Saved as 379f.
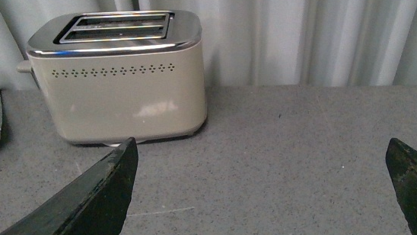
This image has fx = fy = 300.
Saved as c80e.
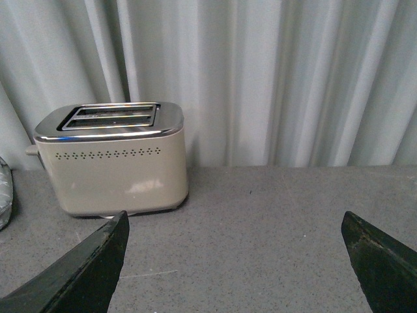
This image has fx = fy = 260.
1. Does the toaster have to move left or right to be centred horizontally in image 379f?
right
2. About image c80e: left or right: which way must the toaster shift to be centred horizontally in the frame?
right
